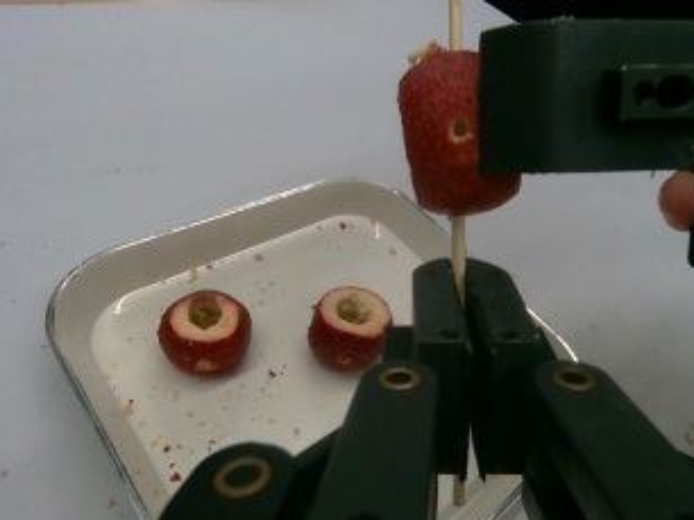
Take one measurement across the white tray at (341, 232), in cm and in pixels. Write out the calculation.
Actual size ≈ 15.0 cm
Edges: (90, 410), (440, 227)
Size in the image = √((440 - 90)² + (410 - 227)²) = 395 px
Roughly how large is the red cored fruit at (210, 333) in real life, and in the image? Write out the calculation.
Actual size ≈ 2.9 cm
Edges: (157, 333), (250, 333)
Size in the image = 250 - 157 = 93 px
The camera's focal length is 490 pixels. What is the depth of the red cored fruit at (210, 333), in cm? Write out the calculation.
Distance from the camera = focal length × actual size / size in the image = 490 × 2.9 / 93 = 15.3 cm
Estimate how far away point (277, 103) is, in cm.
30.1
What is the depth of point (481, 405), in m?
0.076
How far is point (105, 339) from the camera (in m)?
0.168
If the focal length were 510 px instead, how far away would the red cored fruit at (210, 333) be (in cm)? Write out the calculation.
Distance from the camera = focal length × actual size / size in the image = 510 × 2.9 / 93 = 15.9 cm
